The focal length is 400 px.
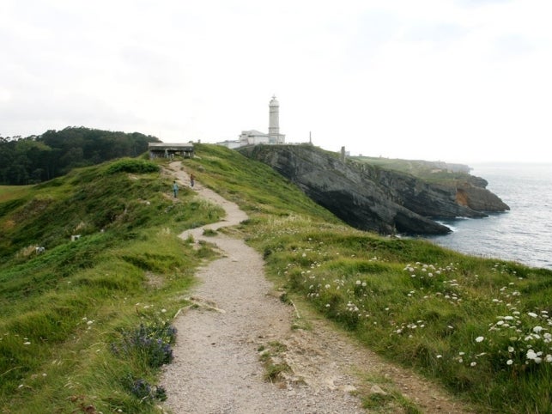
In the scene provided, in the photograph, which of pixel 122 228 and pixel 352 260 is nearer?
pixel 352 260

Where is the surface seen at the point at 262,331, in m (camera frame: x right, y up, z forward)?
(-0.30, -2.69, 8.59)

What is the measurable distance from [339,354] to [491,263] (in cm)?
759

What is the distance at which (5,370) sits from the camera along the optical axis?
25.2ft

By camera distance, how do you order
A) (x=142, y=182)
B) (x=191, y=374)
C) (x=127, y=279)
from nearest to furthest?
(x=191, y=374), (x=127, y=279), (x=142, y=182)

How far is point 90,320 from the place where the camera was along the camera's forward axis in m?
8.98

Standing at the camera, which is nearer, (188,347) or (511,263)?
(188,347)

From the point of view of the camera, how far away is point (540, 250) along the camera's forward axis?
54.6 metres

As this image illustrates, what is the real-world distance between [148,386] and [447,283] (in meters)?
7.30

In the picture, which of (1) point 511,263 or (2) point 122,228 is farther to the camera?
(2) point 122,228

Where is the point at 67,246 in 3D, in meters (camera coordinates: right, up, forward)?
(-12.72, -2.38, 24.04)

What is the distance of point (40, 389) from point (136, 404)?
2.52 m

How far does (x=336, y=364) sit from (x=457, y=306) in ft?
9.95

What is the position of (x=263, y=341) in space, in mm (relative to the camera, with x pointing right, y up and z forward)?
(-244, -2692, 7981)

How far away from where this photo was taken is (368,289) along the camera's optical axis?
9.78m

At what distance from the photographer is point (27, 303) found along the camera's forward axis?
11422 millimetres

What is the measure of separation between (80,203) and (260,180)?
28671 millimetres

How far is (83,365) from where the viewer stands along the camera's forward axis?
6.59m

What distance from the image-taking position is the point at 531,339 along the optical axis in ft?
19.5

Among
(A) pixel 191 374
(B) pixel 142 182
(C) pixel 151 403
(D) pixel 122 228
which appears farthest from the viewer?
(B) pixel 142 182

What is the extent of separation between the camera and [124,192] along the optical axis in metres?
36.7

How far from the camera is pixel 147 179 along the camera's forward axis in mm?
40640

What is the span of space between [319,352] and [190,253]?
10.4m
